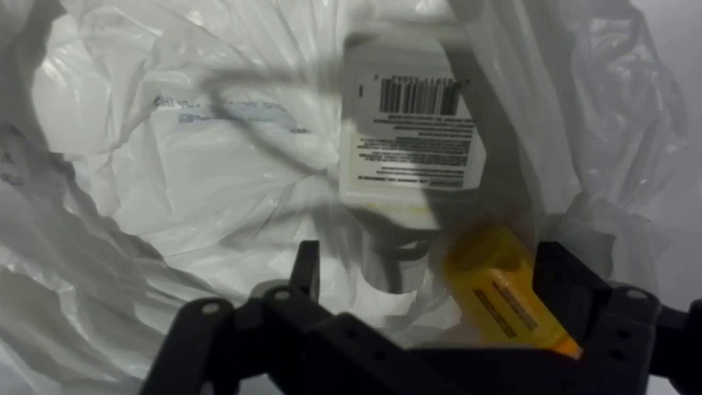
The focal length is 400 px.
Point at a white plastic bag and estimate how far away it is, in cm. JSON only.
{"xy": [174, 95], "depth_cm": 17.2}
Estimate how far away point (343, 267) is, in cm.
22.1
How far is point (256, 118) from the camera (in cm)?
17.5
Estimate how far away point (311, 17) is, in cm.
15.7
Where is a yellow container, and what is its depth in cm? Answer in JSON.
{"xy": [488, 261], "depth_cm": 17.8}
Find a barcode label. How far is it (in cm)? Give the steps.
Position in the image: (428, 97)
Opposite edges: (380, 95), (459, 98)
Span in the image = sqrt((459 - 380)**2 + (98 - 95)**2) = 79 px
Actual span ~ 2.7 cm
Distance = focal length * actual span / span in the image = 400 * 2.7 / 79 = 13.7 cm
